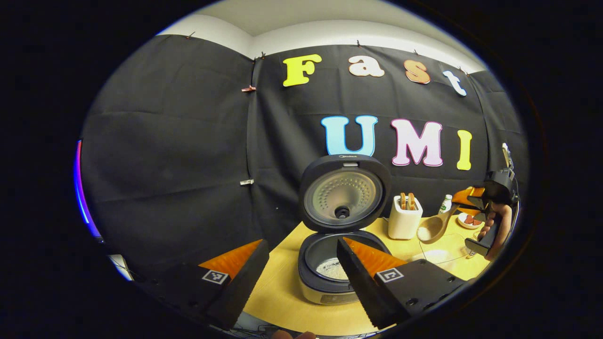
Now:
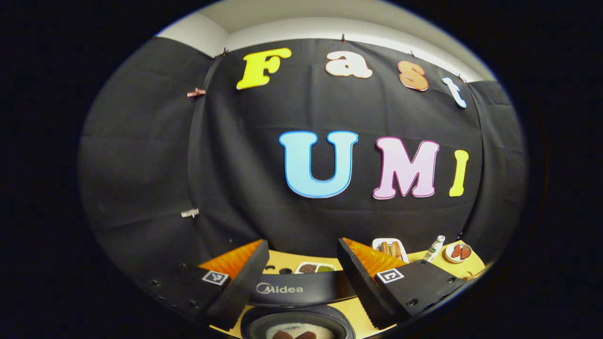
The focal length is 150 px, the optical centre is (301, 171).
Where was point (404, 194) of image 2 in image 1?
[417, 162]
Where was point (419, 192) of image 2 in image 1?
[429, 161]
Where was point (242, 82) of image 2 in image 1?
[287, 81]
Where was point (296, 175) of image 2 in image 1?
[335, 148]
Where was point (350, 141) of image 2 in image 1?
[372, 122]
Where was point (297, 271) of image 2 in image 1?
hidden
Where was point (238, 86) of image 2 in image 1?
[284, 84]
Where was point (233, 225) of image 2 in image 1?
[281, 192]
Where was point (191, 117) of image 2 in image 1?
[247, 106]
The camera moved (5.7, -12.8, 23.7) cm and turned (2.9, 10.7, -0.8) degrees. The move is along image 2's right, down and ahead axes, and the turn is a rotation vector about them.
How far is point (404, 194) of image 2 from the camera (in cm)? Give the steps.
Match in image 1: (417, 162)
Lens distortion: too large to triangulate
Estimated depth ≈ 56.3 cm
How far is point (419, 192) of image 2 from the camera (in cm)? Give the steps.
Match in image 1: (429, 161)
Lens distortion: too large to triangulate
Estimated depth ≈ 54.4 cm
